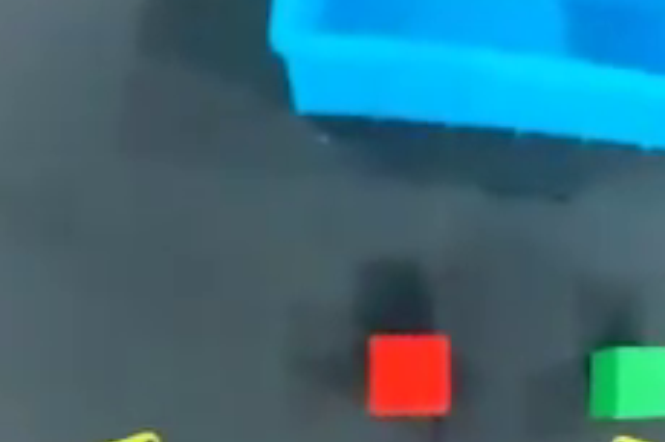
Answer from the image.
(1) How broad is the red cube @ (409, 371), in centimetres?
Solution: 3.3
(2) Does the red cube @ (409, 371) or the blue plastic box sit farther from the camera?
Solution: blue plastic box
(3) what is distance between the worktop @ (15, 241) and the green cube @ (634, 377)
Use centimetres.
Solution: 29.1
(4) How far is the worktop from me, looking through this camera, in centimetres?
Solution: 25.8
